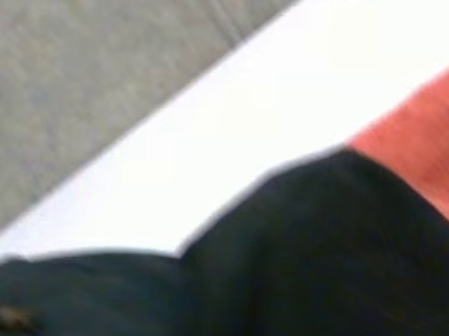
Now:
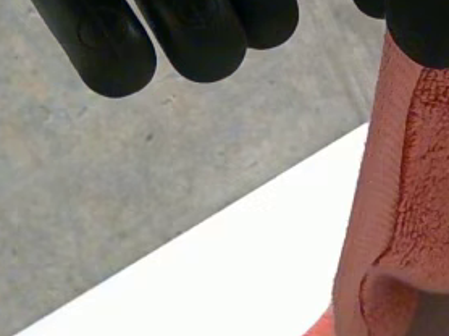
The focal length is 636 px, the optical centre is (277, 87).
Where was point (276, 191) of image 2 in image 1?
[146, 132]
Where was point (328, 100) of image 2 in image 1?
[192, 30]
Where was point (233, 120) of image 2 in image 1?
[88, 64]
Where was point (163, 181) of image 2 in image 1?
[22, 140]
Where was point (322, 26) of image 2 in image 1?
out of view
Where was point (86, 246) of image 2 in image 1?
out of view
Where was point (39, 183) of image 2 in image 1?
out of view
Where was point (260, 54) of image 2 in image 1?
out of view
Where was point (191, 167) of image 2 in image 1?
[50, 120]
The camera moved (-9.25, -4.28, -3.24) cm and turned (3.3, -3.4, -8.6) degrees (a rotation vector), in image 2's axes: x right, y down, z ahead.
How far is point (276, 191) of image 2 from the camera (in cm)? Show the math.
In image 1: (146, 132)
Lens distortion: small
With the camera's turn undone = (146, 132) rotated by (-3.3, 3.4, 8.6) degrees = (176, 151)
Shift in x = 176 - 276 = -100 px
Pixels from centre = 176 - 277 = -101 px
Depth = (focal length × move right - pixels from centre × move ahead) / shift = (636 × (-9.25) - (-101) × (-3.24)) / (-100) = (-5883 - 327.24) / (-100) = -6210.24 / (-100) = 62.1 cm
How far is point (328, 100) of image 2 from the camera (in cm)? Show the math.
In image 1: (192, 30)
Lens distortion: small
With the camera's turn undone = (192, 30) rotated by (-3.3, 3.4, 8.6) degrees = (237, 58)
Shift in x = 237 - 328 = -91 px
Pixels from centre = 237 - 277 = -40 px
Depth = (focal length × move right - pixels from centre × move ahead) / shift = (636 × (-9.25) - (-40) × (-3.24)) / (-91) = (-5883 - 129.6) / (-91) = -6012.6 / (-91) = 66.1 cm
